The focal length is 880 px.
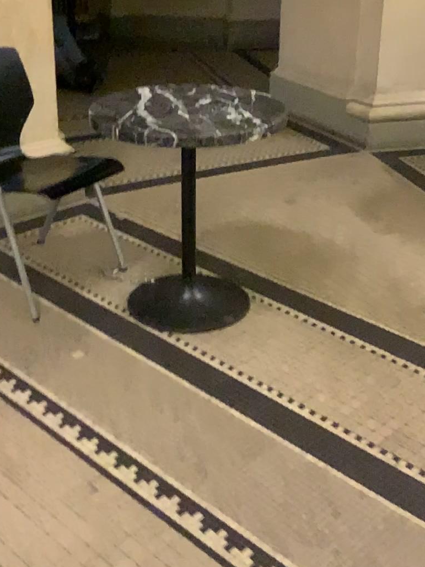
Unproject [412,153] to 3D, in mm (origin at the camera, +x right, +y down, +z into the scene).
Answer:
(1066, -693, 4635)

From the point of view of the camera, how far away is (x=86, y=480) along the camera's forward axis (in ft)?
7.41

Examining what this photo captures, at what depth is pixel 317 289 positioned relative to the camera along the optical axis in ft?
10.6

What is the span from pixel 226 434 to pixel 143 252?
1.19 meters

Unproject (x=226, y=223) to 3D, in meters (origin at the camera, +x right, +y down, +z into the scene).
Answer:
(0.06, -0.26, 3.74)

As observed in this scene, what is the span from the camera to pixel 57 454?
2347 millimetres

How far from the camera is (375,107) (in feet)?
15.8

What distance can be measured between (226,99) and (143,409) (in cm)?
102

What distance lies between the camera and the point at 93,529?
82.9 inches

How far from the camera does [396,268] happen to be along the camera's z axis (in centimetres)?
337

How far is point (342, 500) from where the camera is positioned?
2.20 meters

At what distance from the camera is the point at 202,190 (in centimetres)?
406

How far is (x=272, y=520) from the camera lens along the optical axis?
213 centimetres

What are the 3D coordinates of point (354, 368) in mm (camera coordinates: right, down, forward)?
(436, 256, 2740)
